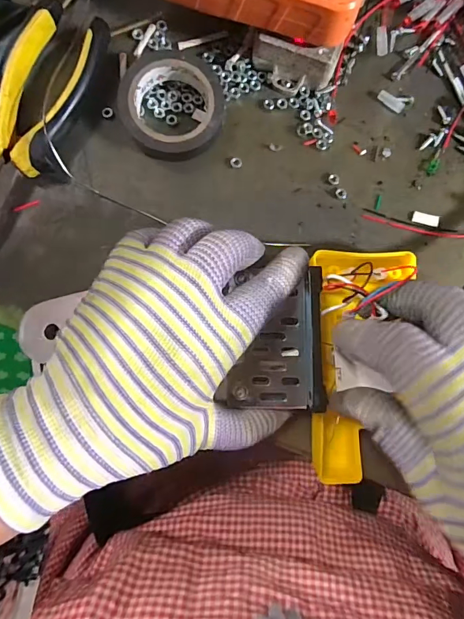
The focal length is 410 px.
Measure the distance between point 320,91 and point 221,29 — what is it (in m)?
0.08

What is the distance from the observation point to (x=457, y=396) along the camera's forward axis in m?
0.16

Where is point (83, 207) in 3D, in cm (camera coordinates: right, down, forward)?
(-9.2, -6.4, 25.0)

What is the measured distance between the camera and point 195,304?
0.18 m

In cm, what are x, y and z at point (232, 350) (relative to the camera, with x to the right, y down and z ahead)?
(0.1, 1.7, 18.5)

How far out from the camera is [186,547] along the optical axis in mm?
228

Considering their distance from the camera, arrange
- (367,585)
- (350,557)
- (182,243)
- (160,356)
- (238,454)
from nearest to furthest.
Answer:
1. (160,356)
2. (182,243)
3. (367,585)
4. (350,557)
5. (238,454)

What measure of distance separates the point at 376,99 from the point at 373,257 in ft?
0.38

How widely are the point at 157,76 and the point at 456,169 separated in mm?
209

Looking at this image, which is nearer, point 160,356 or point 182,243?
point 160,356

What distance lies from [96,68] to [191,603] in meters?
0.29

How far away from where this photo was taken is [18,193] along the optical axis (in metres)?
0.24

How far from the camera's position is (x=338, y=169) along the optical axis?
0.852ft

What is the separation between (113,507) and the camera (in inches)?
14.31

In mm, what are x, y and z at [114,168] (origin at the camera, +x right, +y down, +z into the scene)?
(-74, -90, 252)

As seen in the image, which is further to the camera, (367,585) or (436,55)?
(436,55)

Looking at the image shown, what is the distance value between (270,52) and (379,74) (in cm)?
8.4

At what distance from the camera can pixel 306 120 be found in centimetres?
25.8

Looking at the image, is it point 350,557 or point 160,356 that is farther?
point 350,557

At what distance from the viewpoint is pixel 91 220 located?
9.85 inches

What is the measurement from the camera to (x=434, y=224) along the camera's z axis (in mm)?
262

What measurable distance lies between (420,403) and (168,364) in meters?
0.10

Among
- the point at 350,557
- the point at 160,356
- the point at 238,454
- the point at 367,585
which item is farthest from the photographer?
the point at 238,454
